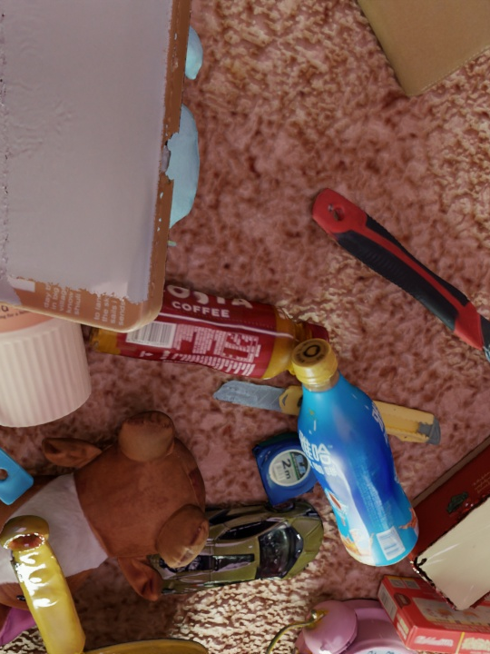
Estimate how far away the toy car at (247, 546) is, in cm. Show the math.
Edges: (150, 558), (323, 532)
True span: about 14.6 cm
Span in pixels = sqrt((323 - 150)^2 + (558 - 532)^2) = 175 px
Focal length: about 830 px
Depth = focal length * true span / span in pixels = 830 * 14.6 / 175 = 69.2 cm
